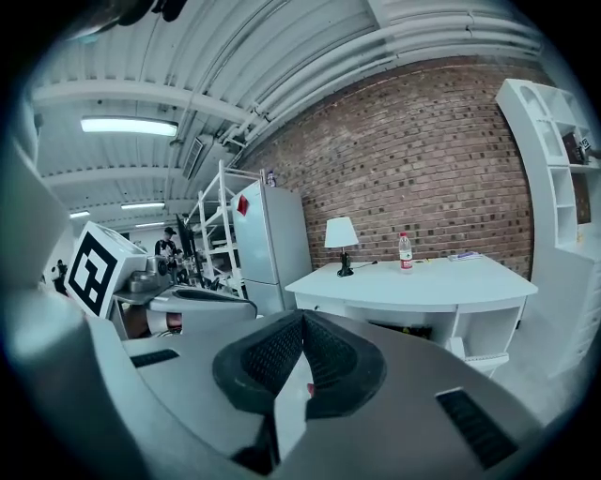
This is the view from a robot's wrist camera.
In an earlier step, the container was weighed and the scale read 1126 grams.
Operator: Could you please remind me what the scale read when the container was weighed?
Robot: The scale read 1126 grams.
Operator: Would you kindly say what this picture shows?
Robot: It shows a wide, fisheye view past a gripper of an indoor space with furniture along a brick wall.
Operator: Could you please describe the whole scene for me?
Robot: This is a fisheye view of a large room with a brick wall and a pale ceiling with exposed pipes and lights. A white desk holding a lamp and a bottle stands by the wall, with a tall white shelf unit to the right and a fridge and metal rack to the left. Dark gripper fingers fill the bottom of the view.
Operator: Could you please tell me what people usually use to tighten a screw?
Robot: A screwdriver.
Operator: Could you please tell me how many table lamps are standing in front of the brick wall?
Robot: There is one table lamp.
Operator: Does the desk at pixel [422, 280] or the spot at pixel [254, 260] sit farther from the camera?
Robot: spot at pixel [254, 260]
